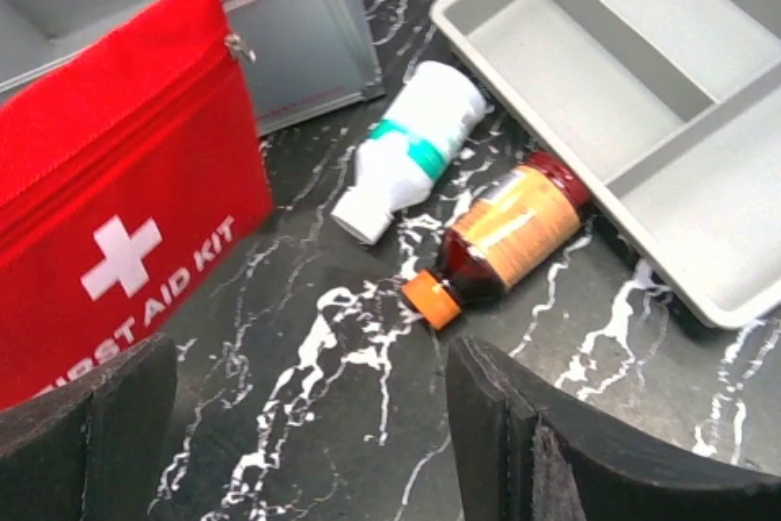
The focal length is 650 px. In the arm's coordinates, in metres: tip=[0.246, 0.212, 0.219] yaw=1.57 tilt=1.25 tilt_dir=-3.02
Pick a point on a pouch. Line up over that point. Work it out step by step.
Pouch: at (49, 251)
Going straight down, the gripper lands at: (451, 434)
Gap right in the image: about -0.108 m
Gap up in the image: about 0.048 m
Image right, in the arm's axes = (cos(yaw), sin(yaw)) = (cos(1.57), sin(1.57)) = (0.001, 1.000)
Image up, in the arm's axes = (-sin(yaw), cos(yaw)) = (-1.000, 0.001)
Move = gap right * image right + gap up * image up = -0.108 * (0.001, 1.000) + 0.048 * (-1.000, 0.001) = (-0.048, -0.108) m
Target = tip + move = (0.246, 0.212) + (-0.048, -0.108) = (0.198, 0.104) m
Distance to move = sqrt((-0.048)^2 + (-0.108)^2) = 0.118 m
Lined up to begin with (within 0.02 m)? 0.118 >= 0.02, so no
